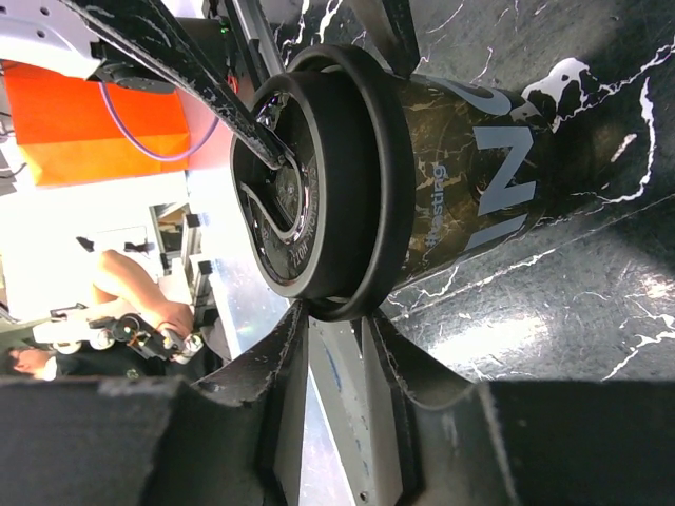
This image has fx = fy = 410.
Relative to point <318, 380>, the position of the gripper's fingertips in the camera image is higher.
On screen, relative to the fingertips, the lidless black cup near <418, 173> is higher.
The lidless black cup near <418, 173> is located 2.4 in from the end effector's fingertips.
